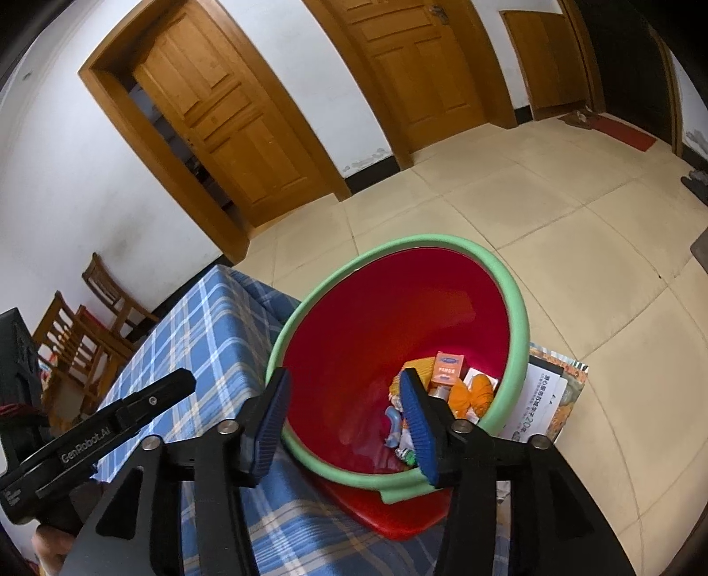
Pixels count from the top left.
the spot at (461,315) distance from lens ... 13 inches
the spot at (440,317) depth ... 14 inches
the spot at (220,372) z distance from camera ... 10 inches
depth of the spot at (155,249) ... 65 inches
